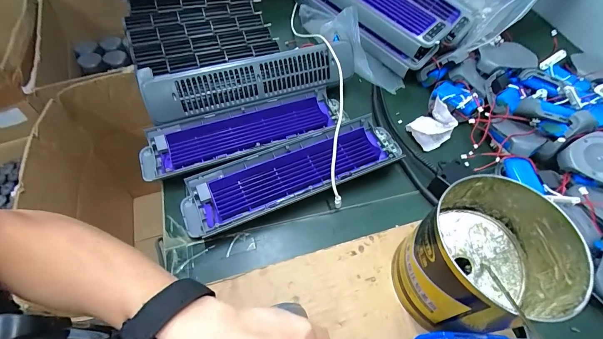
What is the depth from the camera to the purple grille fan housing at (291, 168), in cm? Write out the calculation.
Edge pixels: (181, 213), (393, 138)
Physical size across the line of sight ≈ 29.3 cm
Size in the image = √((393 - 181)² + (213 - 138)²) = 225 px
Focal length ≈ 310 px
Depth = focal length · physical size / size in the image = 310 · 29.3 / 225 = 40.4 cm
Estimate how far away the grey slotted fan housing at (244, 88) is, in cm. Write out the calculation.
Edge pixels: (142, 98), (353, 69)
Physical size across the line of sight ≈ 31.2 cm
Size in the image = √((353 - 142)² + (98 - 69)²) = 213 px
Depth = focal length · physical size / size in the image = 310 · 31.2 / 213 = 45.4 cm
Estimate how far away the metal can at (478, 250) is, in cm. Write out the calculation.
Edge pixels: (390, 266), (593, 265)
Physical size across the line of sight ≈ 19.8 cm
Size in the image = √((593 - 390)² + (266 - 265)²) = 203 px
Depth = focal length · physical size / size in the image = 310 · 19.8 / 203 = 30.2 cm
